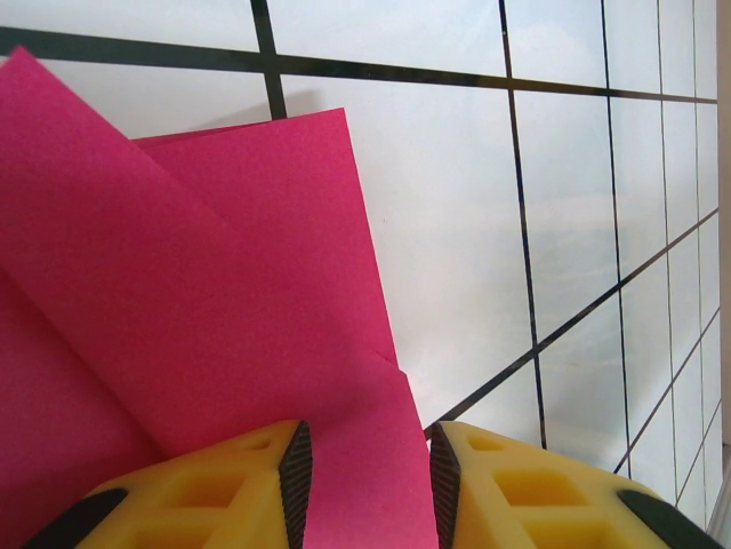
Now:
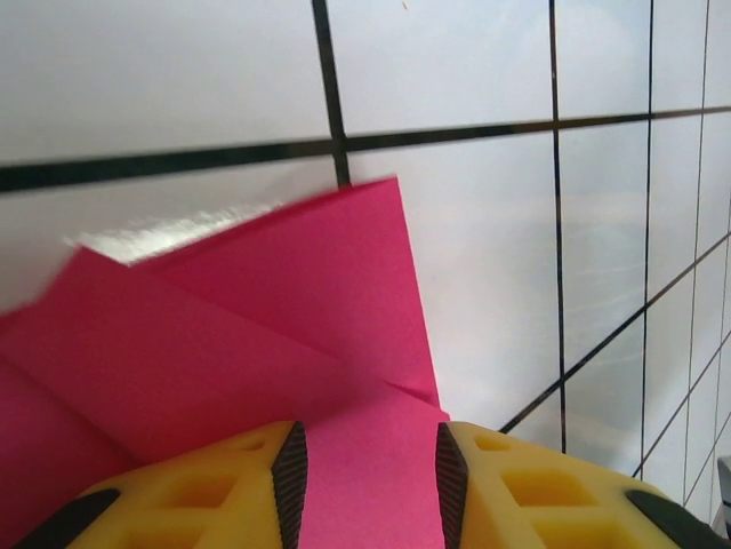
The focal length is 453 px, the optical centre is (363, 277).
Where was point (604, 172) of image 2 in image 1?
[565, 140]
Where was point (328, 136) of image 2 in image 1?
[257, 51]
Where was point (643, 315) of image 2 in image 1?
[618, 293]
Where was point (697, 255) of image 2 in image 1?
[668, 240]
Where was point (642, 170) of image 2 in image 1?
[605, 146]
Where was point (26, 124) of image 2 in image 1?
out of view
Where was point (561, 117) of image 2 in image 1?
[515, 77]
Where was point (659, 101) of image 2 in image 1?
[617, 79]
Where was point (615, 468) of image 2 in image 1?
[599, 453]
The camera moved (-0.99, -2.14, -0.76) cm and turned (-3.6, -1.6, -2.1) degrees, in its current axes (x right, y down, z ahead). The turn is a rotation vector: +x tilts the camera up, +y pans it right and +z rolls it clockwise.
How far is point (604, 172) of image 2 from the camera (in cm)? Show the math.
Same point in image 1: (565, 140)
Lens distortion: small
With the camera's turn undone = (565, 140) rotated by (3.6, 1.6, 2.1) degrees = (590, 114)
Parallax in y = 114 - 172 = -58 px
Pixels from centre = 114 - 277 = -163 px
Depth = (focal length * move down - pixels from centre * move ahead) / parallax = (453 * (-2.14) - (-163) * (-0.76)) / (-58) = (-969.42 - 123.88) / (-58) = -1093.3 / (-58) = 18.8 cm
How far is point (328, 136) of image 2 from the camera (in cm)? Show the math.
Same point in image 1: (257, 51)
Lens distortion: small
With the camera's turn undone = (257, 51) rotated by (3.6, 1.6, 2.1) degrees = (276, 12)
Parallax in y = 12 - 136 = -124 px
Pixels from centre = 12 - 277 = -265 px
Depth = (focal length * move down - pixels from centre * move ahead) / parallax = (453 * (-2.14) - (-265) * (-0.76)) / (-124) = (-969.42 - 201.4) / (-124) = -1170.82 / (-124) = 9.4 cm
